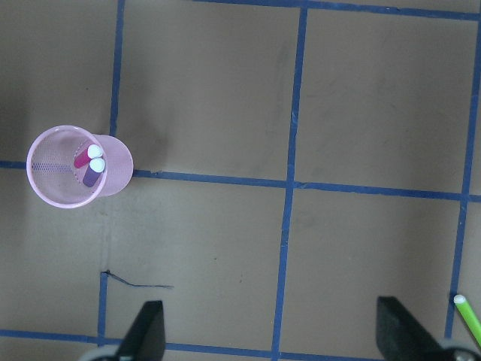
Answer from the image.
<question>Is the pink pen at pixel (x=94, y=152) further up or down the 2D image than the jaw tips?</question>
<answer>up</answer>
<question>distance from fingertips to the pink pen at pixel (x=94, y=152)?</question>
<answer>10.8 inches</answer>
